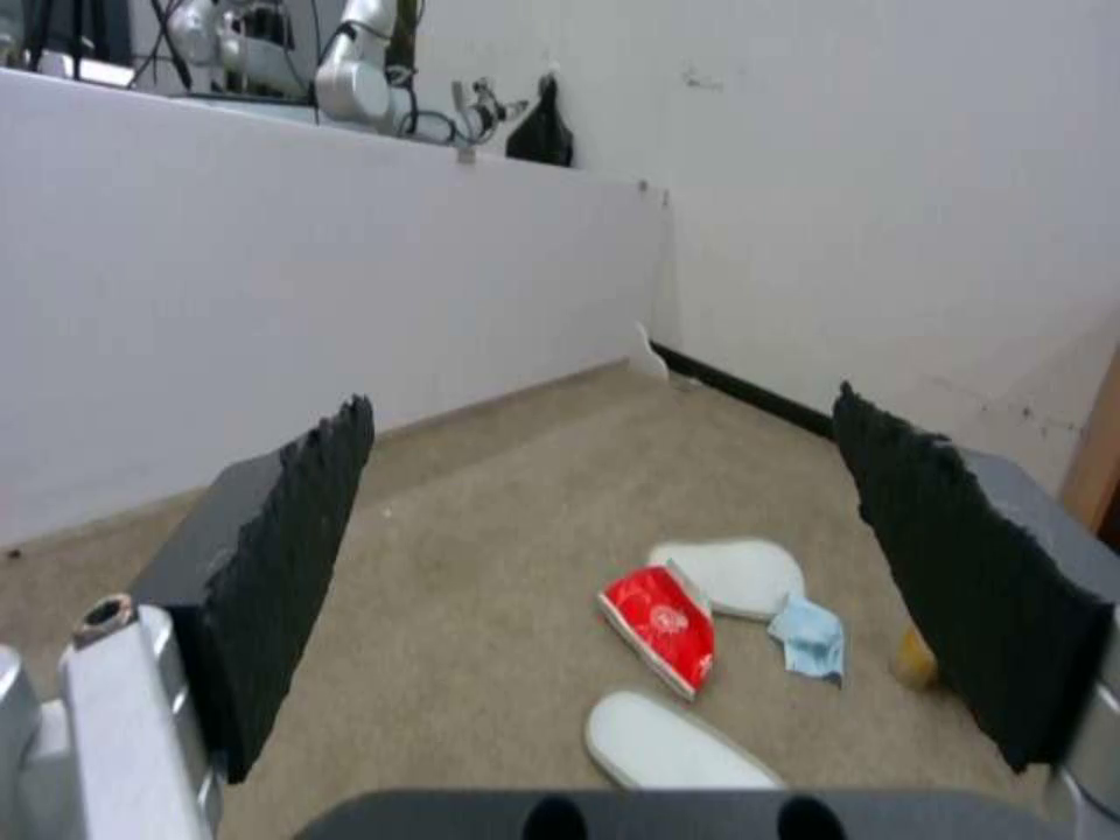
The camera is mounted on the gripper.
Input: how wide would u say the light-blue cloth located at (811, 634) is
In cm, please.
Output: 9.7
